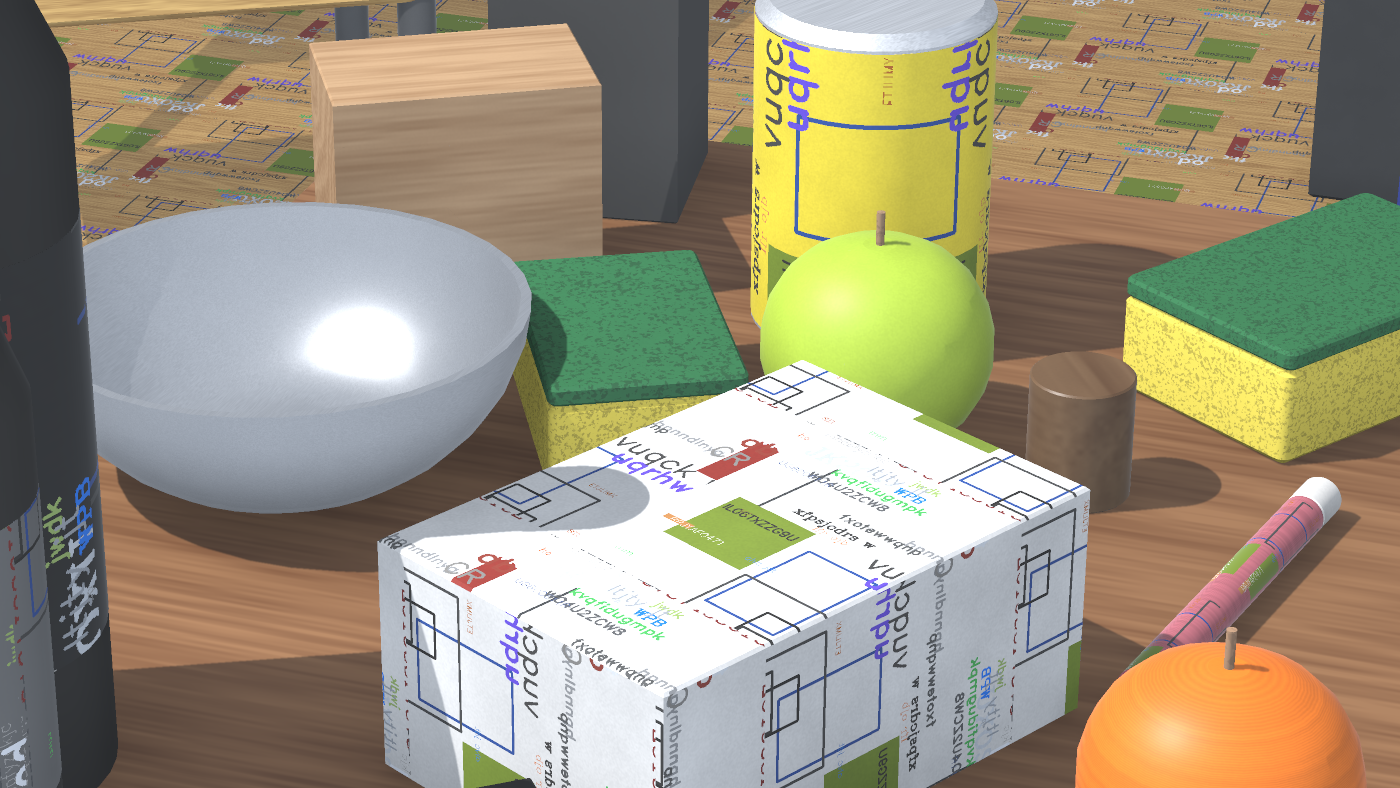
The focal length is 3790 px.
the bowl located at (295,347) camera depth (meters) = 1.153
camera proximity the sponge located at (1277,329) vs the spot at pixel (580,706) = spot at pixel (580,706)
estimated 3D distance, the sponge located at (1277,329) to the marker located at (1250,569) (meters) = 0.104
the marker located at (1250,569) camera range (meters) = 1.035
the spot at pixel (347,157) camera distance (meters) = 1.168
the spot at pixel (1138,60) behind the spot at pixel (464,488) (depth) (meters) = 2.693
